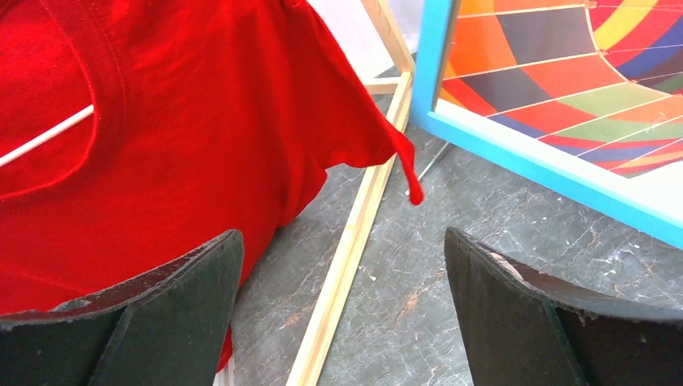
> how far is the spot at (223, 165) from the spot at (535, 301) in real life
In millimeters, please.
245mm
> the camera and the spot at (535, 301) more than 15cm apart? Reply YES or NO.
NO
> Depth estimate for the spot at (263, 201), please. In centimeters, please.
35.0cm
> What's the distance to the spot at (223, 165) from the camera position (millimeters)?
273mm
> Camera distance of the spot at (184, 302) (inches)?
3.7in
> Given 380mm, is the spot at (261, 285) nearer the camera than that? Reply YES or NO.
NO
